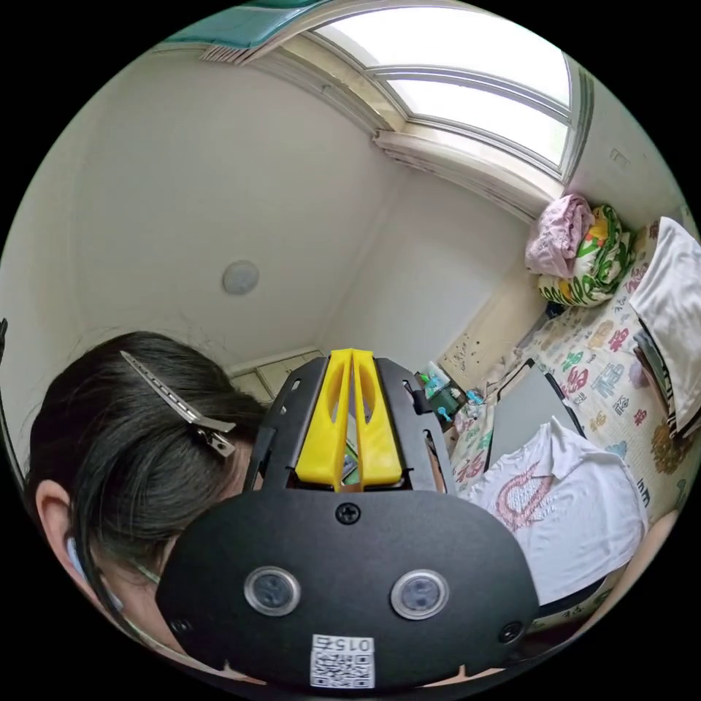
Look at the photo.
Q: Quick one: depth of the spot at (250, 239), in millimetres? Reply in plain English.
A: The depth of the spot at (250, 239) is 2068mm.
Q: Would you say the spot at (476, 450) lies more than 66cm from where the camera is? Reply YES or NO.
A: YES
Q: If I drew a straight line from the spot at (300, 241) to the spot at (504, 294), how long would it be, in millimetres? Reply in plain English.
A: The straight-line distance between the spot at (300, 241) and the spot at (504, 294) is 3025mm.
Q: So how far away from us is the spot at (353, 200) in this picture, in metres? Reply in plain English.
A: The distance between the lens and the spot at (353, 200) is 2.582m.
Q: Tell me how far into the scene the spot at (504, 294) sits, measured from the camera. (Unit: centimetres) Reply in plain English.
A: The z-distance from the camera to the spot at (504, 294) is 239.4cm.
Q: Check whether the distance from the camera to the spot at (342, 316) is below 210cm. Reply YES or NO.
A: NO
